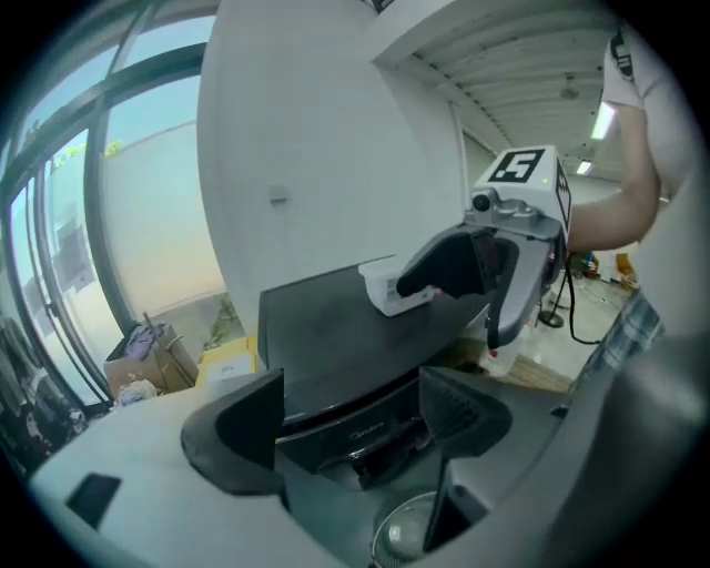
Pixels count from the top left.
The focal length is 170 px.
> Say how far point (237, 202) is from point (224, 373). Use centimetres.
78.1 cm.
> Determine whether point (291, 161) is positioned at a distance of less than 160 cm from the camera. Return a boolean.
True
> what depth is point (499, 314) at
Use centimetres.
7.9 cm.
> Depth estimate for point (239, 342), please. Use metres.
0.747 m.
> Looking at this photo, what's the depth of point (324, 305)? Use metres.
0.394 m.
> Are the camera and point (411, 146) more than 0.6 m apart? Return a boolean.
True
